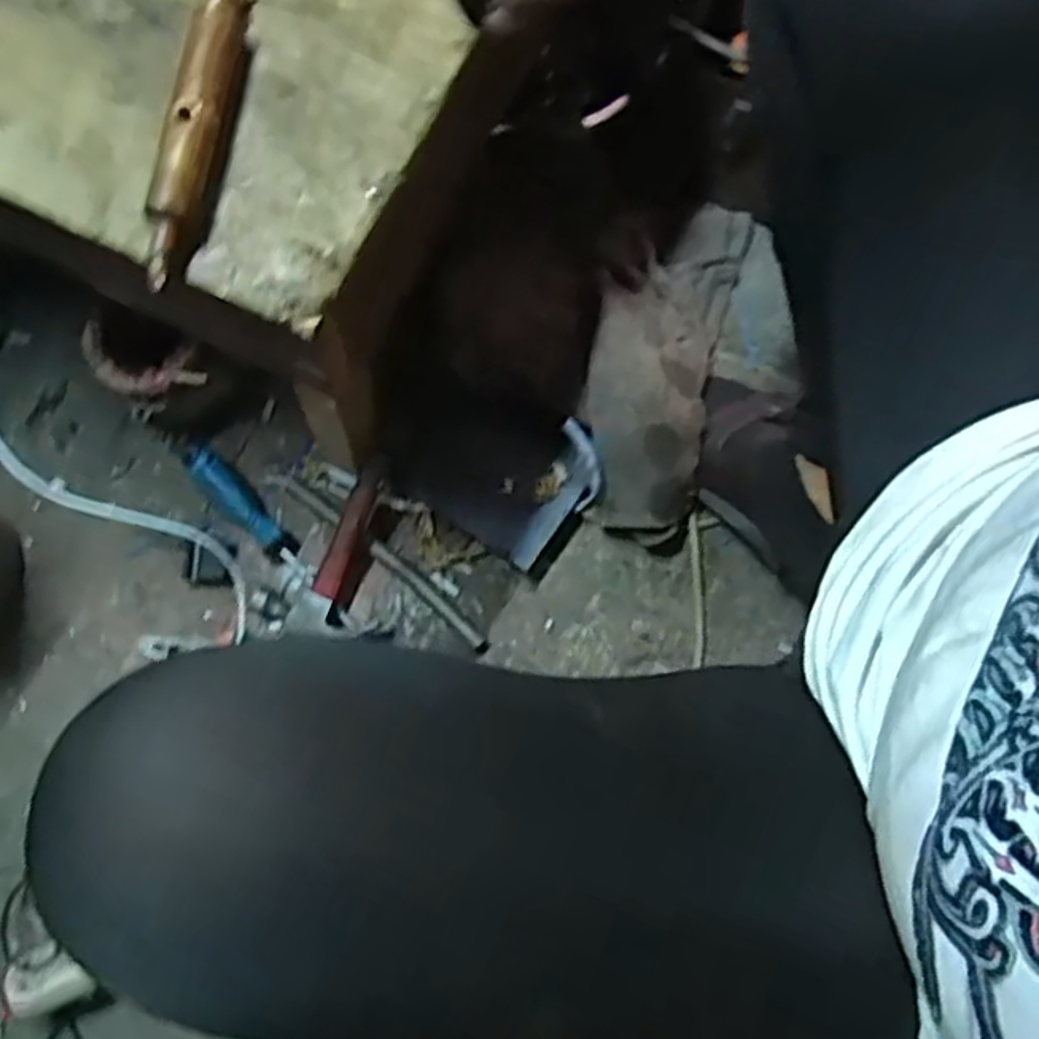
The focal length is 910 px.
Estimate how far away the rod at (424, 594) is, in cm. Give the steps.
Opposite edges: (376, 545), (488, 646)
Physical size: about 12.1 cm
Size in the image = sqrt((488 - 376)^2 + (646 - 545)^2) = 151 px
Depth = focal length * physical size / size in the image = 910 * 12.1 / 151 = 72.9 cm
